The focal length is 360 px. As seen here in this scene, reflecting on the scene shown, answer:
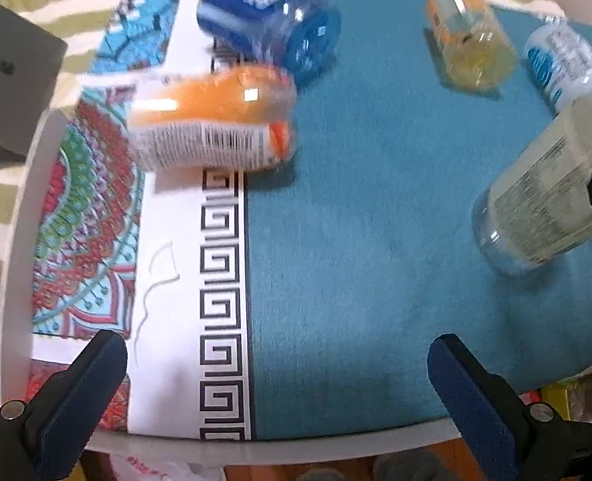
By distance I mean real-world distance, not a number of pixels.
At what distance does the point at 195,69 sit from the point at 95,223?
0.440 feet

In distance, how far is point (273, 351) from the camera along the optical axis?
179 mm

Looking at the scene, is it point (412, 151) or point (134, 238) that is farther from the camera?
point (412, 151)

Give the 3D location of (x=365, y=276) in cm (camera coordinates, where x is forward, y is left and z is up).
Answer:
(19.6, -3.8, -2.0)

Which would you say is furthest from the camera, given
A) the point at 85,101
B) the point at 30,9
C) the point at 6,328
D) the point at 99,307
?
the point at 30,9

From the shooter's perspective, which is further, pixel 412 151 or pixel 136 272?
pixel 412 151

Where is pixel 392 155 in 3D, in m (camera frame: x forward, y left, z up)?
(0.223, -0.063, 0.055)

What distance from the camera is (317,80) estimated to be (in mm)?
240

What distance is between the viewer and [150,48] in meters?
0.244

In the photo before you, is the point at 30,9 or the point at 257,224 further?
the point at 30,9

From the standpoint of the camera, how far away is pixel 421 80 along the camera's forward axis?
0.249 meters

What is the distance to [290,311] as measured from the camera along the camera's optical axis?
0.187 m

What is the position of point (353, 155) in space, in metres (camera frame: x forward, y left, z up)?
(0.221, -0.036, 0.053)

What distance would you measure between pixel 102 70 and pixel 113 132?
0.229ft

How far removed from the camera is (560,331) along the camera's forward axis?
18.9cm

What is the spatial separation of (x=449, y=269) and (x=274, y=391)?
0.396 ft

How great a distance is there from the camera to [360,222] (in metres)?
0.206

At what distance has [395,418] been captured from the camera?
168mm

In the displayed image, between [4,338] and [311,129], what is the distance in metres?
0.221

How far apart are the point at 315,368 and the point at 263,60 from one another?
184mm

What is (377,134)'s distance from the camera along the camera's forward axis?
0.228 m

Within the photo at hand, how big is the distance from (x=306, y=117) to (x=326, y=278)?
10.8 cm

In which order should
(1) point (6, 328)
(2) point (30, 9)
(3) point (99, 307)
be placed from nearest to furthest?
(1) point (6, 328)
(3) point (99, 307)
(2) point (30, 9)
